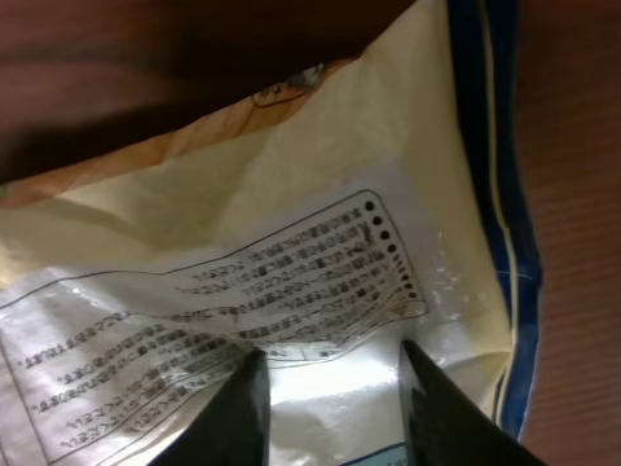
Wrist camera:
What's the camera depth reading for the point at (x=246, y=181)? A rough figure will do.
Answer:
4 inches
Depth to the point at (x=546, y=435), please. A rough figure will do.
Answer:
6 inches
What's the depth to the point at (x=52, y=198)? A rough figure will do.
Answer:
4 inches
